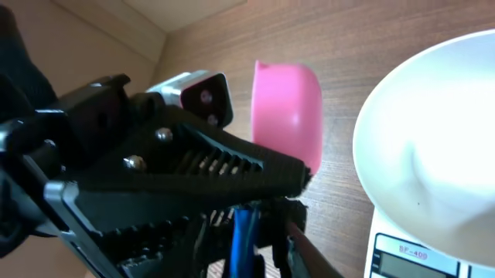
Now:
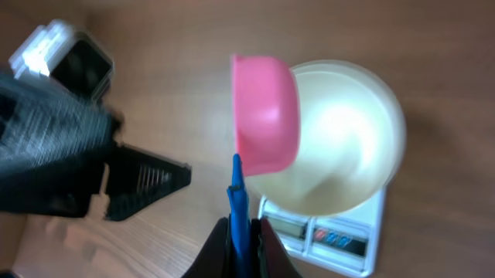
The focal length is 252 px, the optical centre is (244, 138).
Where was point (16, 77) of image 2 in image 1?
moved
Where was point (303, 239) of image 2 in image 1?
out of view
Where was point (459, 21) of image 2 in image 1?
out of view
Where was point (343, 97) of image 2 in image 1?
[490, 85]
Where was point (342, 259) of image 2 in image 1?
out of view
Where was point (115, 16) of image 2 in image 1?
[184, 37]
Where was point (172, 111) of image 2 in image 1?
[240, 123]
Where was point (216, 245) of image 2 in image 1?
on the gripper
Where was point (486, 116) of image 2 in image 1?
out of view
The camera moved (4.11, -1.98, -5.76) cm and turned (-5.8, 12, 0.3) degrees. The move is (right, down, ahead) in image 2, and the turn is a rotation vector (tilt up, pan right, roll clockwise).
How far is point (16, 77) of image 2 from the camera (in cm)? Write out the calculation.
In image 1: it moved, so can't triangulate
Depth ≈ 11.4 cm
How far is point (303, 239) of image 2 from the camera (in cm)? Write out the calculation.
In image 1: out of view, so can't triangulate
Depth ≈ 32.7 cm
